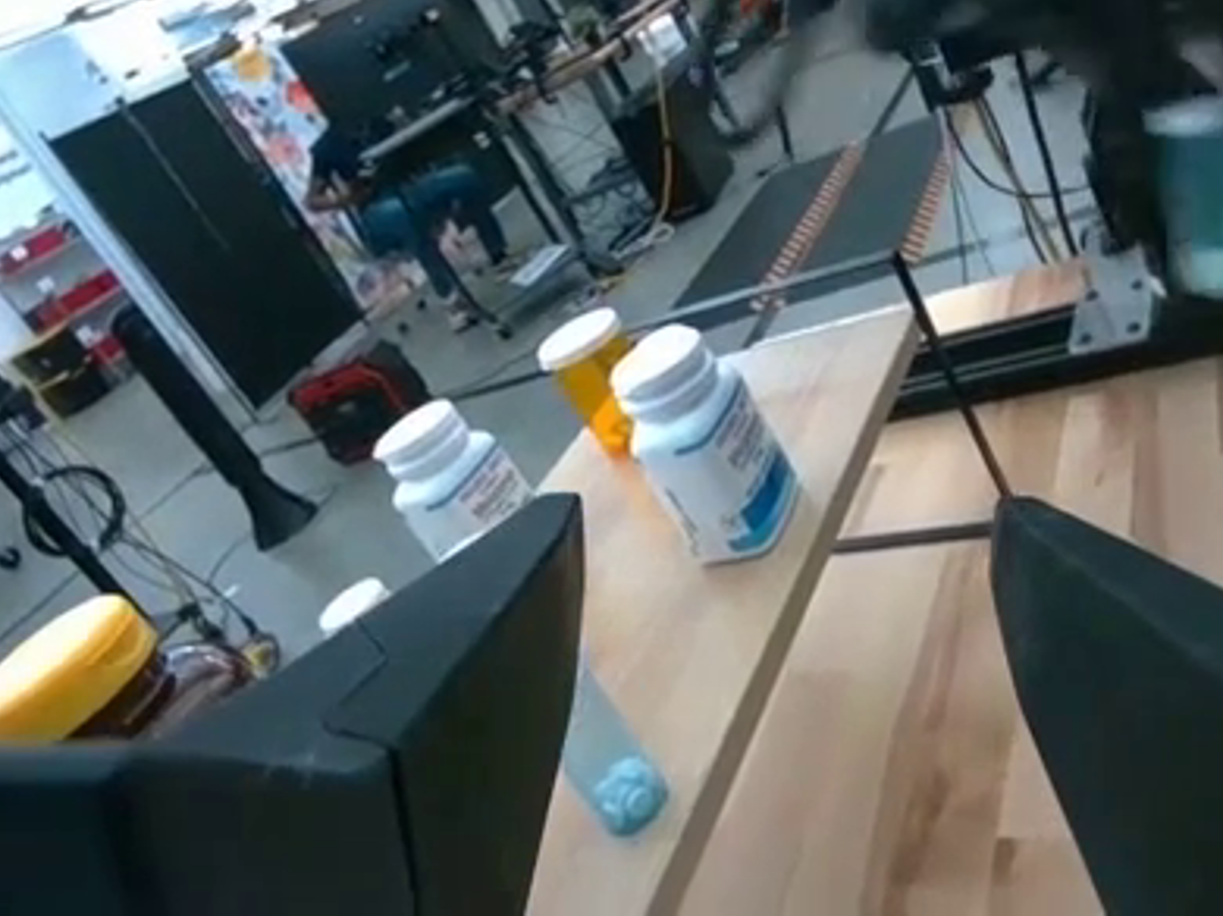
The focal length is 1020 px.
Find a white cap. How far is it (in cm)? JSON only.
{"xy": [587, 330], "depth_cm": 51.1}
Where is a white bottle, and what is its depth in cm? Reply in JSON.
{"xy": [707, 450], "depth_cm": 37.0}
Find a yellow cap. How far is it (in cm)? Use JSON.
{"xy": [67, 669], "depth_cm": 25.1}
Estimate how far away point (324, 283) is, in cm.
498.8
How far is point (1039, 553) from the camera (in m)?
0.09
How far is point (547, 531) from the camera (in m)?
0.10
